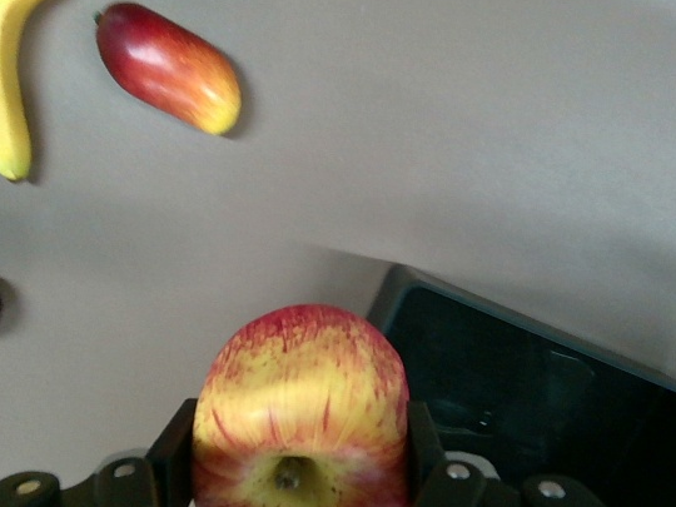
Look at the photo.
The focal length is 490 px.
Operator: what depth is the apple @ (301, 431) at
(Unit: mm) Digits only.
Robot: 121
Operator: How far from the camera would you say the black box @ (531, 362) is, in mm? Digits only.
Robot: 466
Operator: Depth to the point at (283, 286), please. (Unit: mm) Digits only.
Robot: 445
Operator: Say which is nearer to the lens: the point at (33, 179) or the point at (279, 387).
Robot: point at (279, 387)
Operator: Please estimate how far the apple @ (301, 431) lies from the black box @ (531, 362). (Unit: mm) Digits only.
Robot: 400
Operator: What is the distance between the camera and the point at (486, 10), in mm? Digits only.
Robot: 400
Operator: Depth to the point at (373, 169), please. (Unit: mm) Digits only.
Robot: 425
